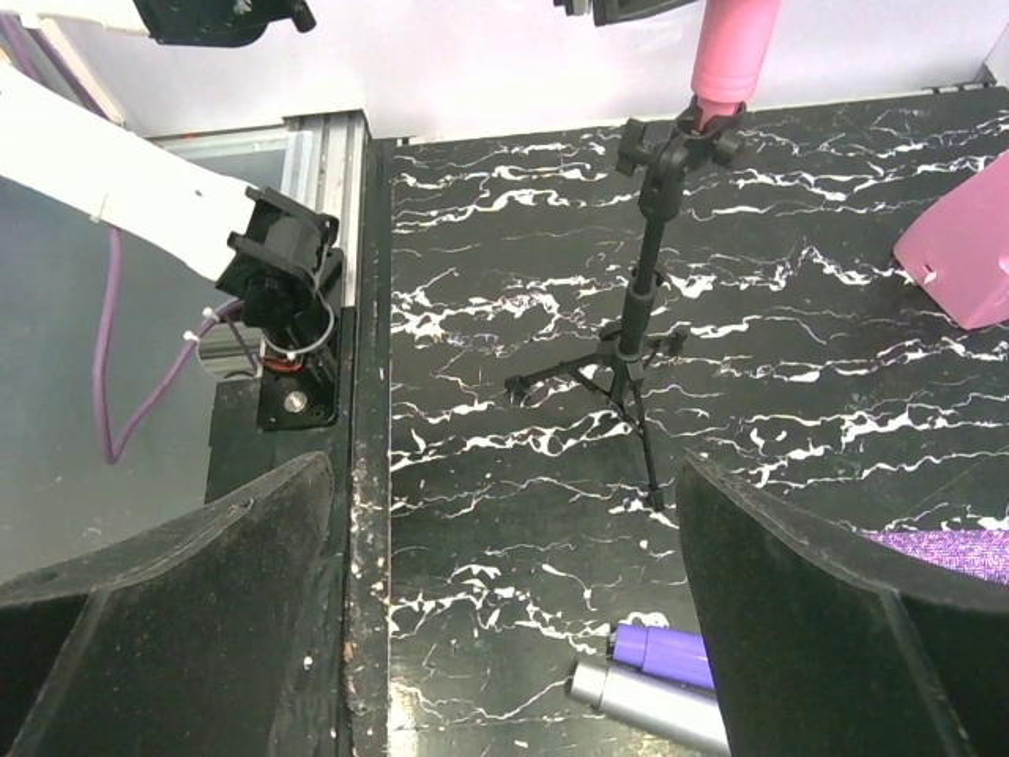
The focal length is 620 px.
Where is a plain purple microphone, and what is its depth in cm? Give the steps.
Position in the image: (664, 653)
Edges: (660, 676), (671, 630)
Span in the image = sqrt((671 - 660)^2 + (676 - 630)^2) = 47 px
Actual span ≈ 3.0 cm
Distance = focal length * actual span / span in the image = 620 * 3.0 / 47 = 39.6 cm
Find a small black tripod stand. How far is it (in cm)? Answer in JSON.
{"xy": [625, 350], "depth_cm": 44.2}
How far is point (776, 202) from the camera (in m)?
0.63
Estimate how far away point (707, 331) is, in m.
0.56
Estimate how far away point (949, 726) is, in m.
0.06
